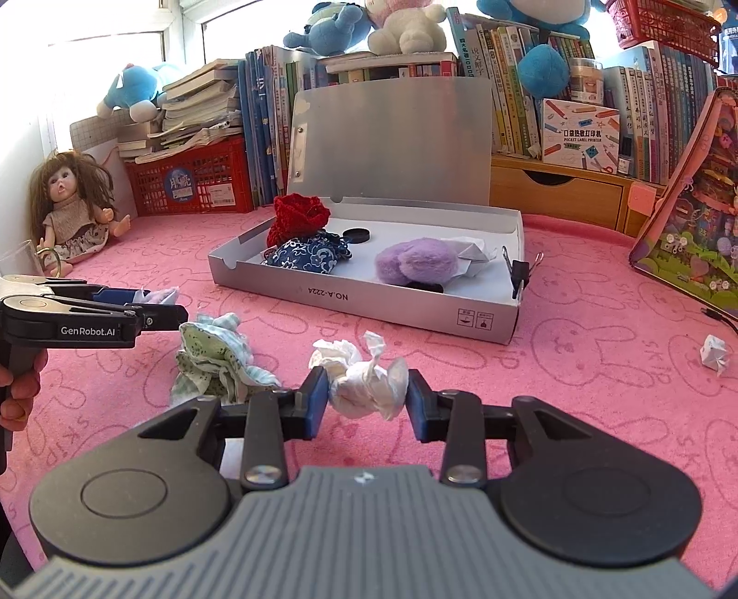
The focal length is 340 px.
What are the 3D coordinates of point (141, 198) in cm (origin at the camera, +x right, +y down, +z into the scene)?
(-54.3, -23.0, 68.5)

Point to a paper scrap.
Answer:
(713, 353)

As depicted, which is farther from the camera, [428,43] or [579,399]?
[428,43]

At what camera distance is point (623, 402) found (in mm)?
174

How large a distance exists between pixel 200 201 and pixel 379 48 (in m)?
0.445

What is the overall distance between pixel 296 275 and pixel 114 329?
0.164 meters

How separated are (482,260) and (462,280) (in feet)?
0.090

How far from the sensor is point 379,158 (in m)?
0.474

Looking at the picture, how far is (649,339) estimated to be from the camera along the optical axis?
0.722 ft

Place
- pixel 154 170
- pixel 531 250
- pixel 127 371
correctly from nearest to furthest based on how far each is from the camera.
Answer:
pixel 127 371 → pixel 531 250 → pixel 154 170

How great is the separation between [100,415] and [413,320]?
0.842 ft

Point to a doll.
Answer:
[74, 208]

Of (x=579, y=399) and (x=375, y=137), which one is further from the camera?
(x=375, y=137)

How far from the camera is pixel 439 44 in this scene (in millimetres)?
442

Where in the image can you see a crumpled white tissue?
(365,378)

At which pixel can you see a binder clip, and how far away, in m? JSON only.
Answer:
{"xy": [519, 272], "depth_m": 0.263}

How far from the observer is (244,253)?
37.8 cm

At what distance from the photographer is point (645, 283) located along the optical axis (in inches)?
11.61

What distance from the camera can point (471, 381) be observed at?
0.213m

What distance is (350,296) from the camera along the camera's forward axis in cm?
27.4

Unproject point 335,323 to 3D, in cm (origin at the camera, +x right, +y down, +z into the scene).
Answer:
(-2.4, 2.5, 27.7)
